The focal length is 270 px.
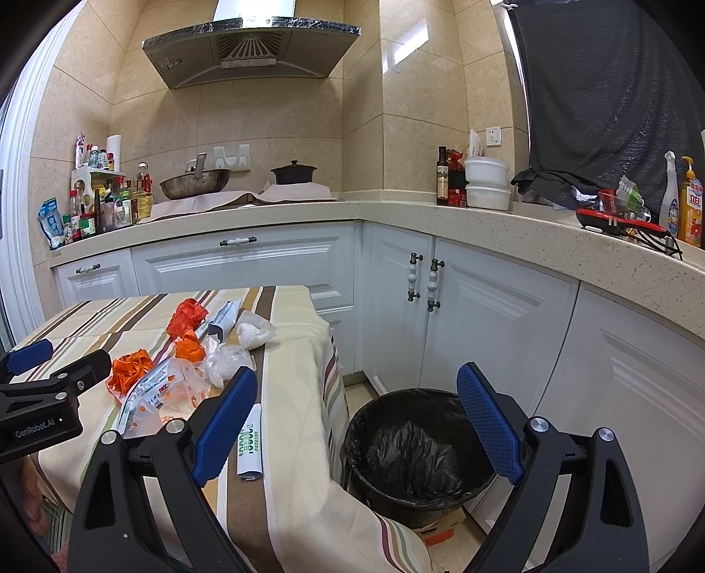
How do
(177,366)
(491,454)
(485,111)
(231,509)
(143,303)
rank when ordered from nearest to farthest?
(491,454) → (231,509) → (177,366) → (143,303) → (485,111)

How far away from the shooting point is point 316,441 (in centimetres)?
20.3

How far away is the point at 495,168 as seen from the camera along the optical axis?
2.562ft

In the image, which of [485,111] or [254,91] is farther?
[254,91]

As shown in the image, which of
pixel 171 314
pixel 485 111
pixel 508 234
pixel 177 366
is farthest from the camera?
pixel 485 111

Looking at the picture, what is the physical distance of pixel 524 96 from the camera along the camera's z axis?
736 millimetres

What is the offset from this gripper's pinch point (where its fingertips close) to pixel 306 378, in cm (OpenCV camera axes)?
(-5.6, 5.4, 15.7)

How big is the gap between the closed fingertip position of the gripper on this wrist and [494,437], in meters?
0.073

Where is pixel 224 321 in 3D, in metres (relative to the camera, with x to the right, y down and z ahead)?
(-0.196, 0.037, 0.369)

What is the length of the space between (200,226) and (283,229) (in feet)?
0.881

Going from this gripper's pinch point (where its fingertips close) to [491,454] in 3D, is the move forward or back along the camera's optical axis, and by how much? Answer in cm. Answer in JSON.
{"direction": "back", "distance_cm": 5.7}

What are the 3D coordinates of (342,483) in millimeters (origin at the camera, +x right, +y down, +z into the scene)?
(-21, 292, 350)

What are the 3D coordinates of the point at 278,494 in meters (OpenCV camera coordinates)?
(-0.055, 0.142, 0.150)

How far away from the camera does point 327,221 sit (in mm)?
855

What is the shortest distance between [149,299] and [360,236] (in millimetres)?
689

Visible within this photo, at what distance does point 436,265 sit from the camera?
54.0 cm

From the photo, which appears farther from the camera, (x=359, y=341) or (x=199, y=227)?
(x=359, y=341)

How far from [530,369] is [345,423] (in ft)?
1.037

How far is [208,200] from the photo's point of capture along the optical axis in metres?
0.780

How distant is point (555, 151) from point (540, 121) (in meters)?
0.160

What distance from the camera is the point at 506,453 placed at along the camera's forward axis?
6.4 centimetres

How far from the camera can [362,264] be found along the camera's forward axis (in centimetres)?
94.7

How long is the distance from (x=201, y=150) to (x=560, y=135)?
1579 mm

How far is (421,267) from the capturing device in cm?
61.7

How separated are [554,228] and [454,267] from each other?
0.842 ft

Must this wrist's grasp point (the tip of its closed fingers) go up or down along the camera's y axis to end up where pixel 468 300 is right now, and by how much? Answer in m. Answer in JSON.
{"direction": "up", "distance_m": 0.029}

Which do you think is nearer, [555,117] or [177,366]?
[177,366]
